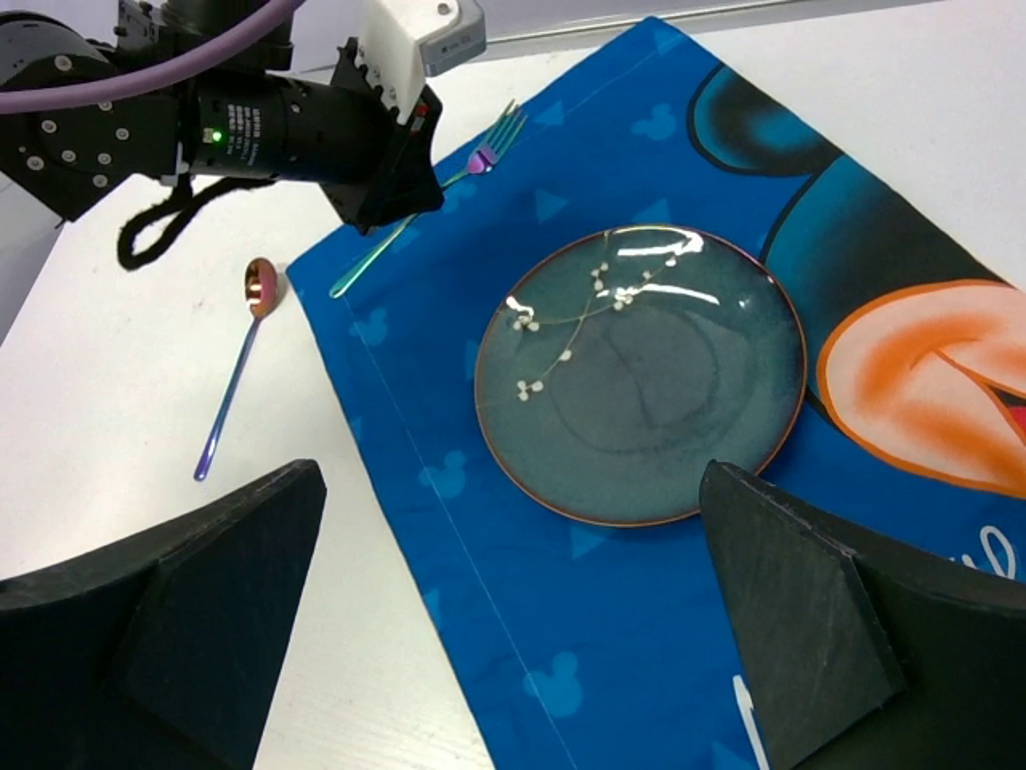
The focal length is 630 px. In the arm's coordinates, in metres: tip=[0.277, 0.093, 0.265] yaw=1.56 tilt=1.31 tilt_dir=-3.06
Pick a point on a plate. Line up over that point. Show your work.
Plate: pixel (642, 379)
Spot straight below the gripper: (659, 595)
Error right in the image ≈ 0.003 m
Error up in the image ≈ 0.137 m
Image right, in the arm's axes = (cos(yaw), sin(yaw)) = (cos(1.56), sin(1.56)) = (0.011, 1.000)
Image up, in the arm's axes = (-sin(yaw), cos(yaw)) = (-1.000, 0.011)
Move = error right × image right + error up × image up = 0.003 × (0.011, 1.000) + 0.137 × (-1.000, 0.011) = (-0.137, 0.005) m
Goal = tip + move = (0.277, 0.093) + (-0.137, 0.005) = (0.140, 0.098) m
Distance to move = √((-0.137)² + 0.005²) = 0.137 m
Lined up to begin with (within 0.02 m)? 0.137 ≥ 0.02, so no
